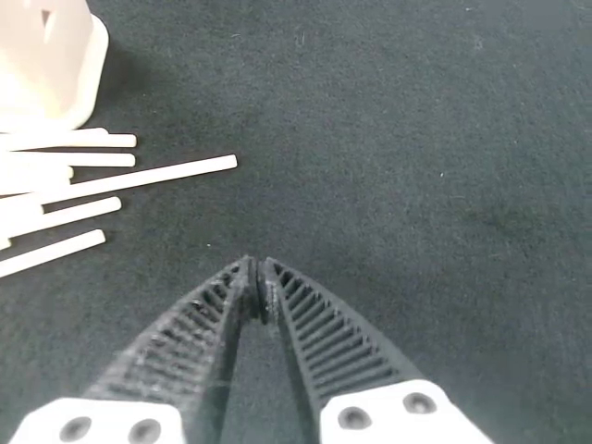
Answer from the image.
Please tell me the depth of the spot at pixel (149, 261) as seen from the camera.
About 172 mm from the camera.
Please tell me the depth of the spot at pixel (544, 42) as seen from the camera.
About 240 mm from the camera.
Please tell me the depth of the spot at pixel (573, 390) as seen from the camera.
About 172 mm from the camera.
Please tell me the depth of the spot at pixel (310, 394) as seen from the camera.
About 84 mm from the camera.
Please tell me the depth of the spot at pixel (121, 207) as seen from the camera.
About 178 mm from the camera.
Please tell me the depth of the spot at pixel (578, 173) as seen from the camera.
About 210 mm from the camera.
